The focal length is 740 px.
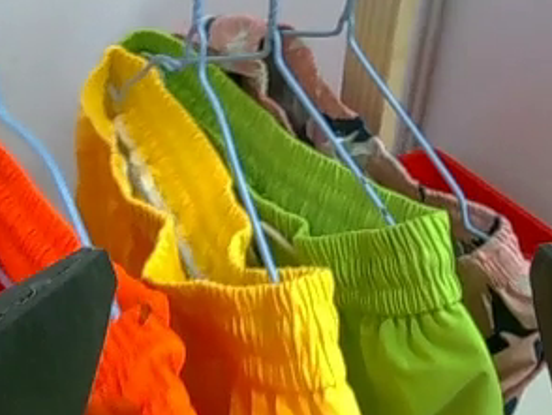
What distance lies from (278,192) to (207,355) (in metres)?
0.179

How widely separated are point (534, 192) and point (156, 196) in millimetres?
789

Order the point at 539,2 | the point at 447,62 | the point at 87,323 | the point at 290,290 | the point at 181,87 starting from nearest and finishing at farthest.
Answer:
1. the point at 87,323
2. the point at 290,290
3. the point at 181,87
4. the point at 539,2
5. the point at 447,62

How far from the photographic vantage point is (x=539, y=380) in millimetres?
862

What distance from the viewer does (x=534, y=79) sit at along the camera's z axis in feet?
3.365

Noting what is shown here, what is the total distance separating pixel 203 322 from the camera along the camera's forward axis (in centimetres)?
32.8

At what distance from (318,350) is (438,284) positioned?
0.085m

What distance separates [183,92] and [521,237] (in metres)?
0.642

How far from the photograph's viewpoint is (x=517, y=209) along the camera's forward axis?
1021 mm

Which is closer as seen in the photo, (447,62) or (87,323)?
(87,323)

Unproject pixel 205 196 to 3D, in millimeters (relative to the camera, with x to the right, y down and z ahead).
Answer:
(-40, -8, 422)

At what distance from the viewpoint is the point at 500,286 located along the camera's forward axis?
40.9cm

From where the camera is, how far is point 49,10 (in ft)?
2.465

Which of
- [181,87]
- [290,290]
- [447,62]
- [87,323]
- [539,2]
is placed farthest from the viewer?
[447,62]

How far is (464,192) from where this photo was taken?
1097mm

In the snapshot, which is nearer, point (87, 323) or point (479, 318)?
point (87, 323)

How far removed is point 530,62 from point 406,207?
713 mm

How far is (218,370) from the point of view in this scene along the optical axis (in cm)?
32.8

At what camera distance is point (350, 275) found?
15.17 inches

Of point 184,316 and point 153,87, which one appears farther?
point 153,87

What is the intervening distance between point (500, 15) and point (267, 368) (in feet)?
2.869

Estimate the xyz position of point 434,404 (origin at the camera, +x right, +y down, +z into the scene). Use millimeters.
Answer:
(79, 97, 363)

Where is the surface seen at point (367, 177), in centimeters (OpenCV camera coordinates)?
(6.0, -2.1, 47.8)
